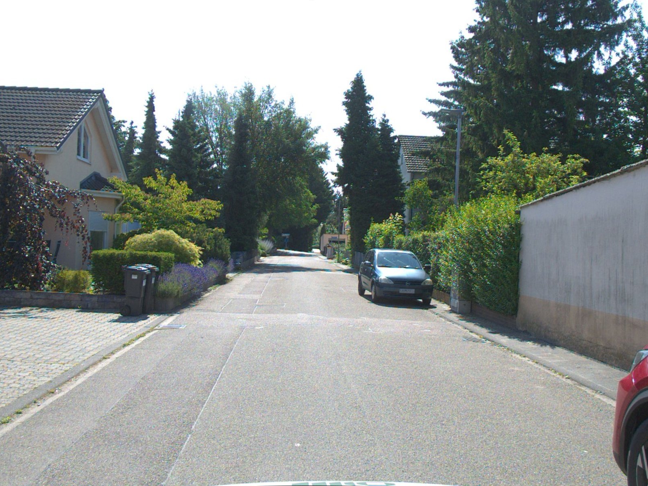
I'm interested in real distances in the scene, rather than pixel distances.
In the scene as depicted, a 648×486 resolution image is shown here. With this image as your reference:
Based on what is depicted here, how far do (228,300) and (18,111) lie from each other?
11451mm

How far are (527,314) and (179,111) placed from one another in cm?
2775

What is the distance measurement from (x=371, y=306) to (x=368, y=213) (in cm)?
2736

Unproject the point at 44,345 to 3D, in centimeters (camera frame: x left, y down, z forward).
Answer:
(404, 141, 937)

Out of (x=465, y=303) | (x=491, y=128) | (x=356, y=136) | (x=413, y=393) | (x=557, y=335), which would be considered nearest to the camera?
(x=413, y=393)

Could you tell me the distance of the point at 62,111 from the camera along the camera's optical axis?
22.4 meters

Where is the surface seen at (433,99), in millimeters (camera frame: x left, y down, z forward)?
(-7156, -8870, 42680)

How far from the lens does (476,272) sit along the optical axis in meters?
14.9

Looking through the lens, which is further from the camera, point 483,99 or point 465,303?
point 483,99

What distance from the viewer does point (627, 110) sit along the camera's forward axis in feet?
105

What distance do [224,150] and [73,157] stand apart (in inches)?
808

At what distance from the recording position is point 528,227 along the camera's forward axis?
12.5 meters

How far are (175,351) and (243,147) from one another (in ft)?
104

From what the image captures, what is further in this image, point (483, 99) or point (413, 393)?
point (483, 99)

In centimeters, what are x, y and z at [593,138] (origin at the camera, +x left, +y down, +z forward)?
(-1261, -468, 3088)

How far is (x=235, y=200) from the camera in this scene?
39.2 meters

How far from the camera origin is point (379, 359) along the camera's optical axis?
28.7 ft

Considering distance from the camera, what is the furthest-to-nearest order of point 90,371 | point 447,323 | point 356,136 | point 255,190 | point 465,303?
point 356,136, point 255,190, point 465,303, point 447,323, point 90,371

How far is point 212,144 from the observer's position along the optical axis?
4382 cm

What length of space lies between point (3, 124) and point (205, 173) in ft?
56.9

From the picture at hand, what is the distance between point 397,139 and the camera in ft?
173

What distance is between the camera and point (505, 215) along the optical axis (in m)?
13.2
